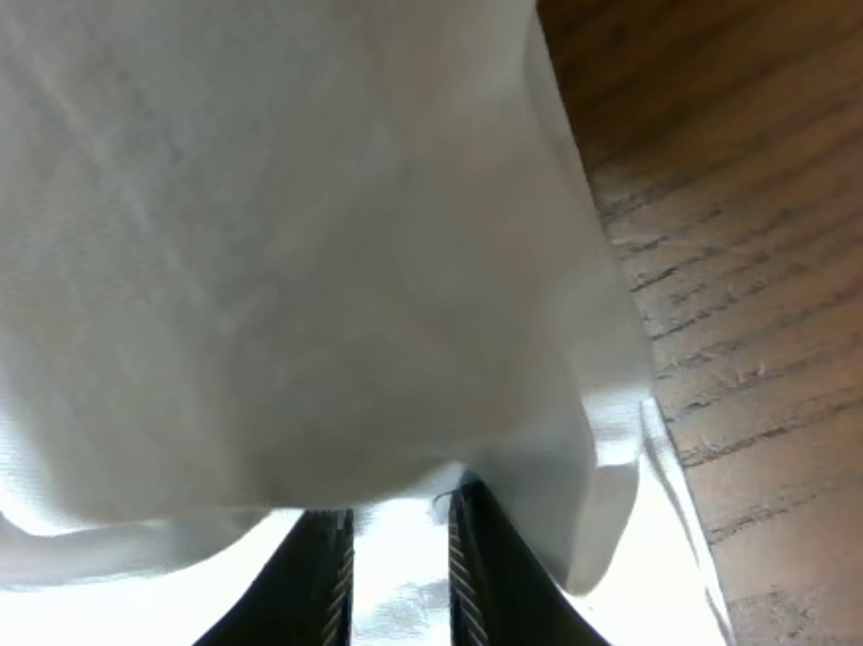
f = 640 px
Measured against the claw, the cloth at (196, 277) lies left.
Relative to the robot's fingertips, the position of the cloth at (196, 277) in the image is higher.
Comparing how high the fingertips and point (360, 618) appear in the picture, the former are higher.
